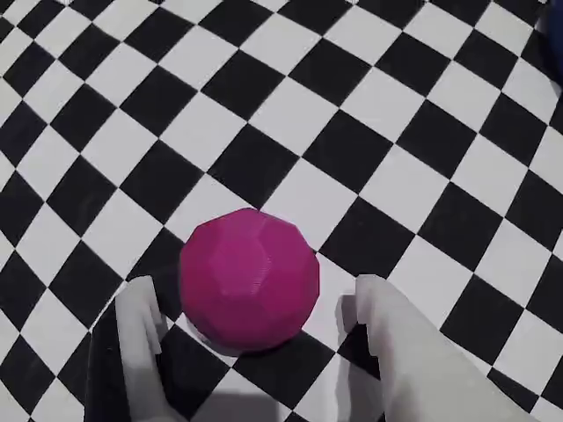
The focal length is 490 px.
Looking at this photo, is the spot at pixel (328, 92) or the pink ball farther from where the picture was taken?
The spot at pixel (328, 92)
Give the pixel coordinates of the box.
Not in frame
